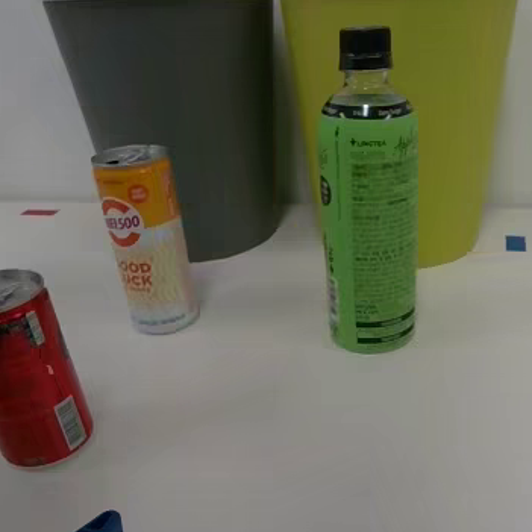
If the dark red can at (31, 369) drifted to the left in the image and the orange-and-white can at (144, 240) didn't move, would the two get closer horizontally? No.
Scanning the photo bottom row first and moving up, which gets encountered later, the dark red can at (31, 369) or the orange-and-white can at (144, 240)? The orange-and-white can.
If the orange-and-white can at (144, 240) tows the green-label plastic bottle at (369, 214) behind it, which way is the pair heading in the image, left or right? Left.
Measuring distance in pixels from the image's bottom edge, which of the orange-and-white can at (144, 240) or the dark red can at (31, 369) is closer? The dark red can.
Would the green-label plastic bottle at (369, 214) be cut away before the middle if you cropped the photo bit by bit from its left side? No.
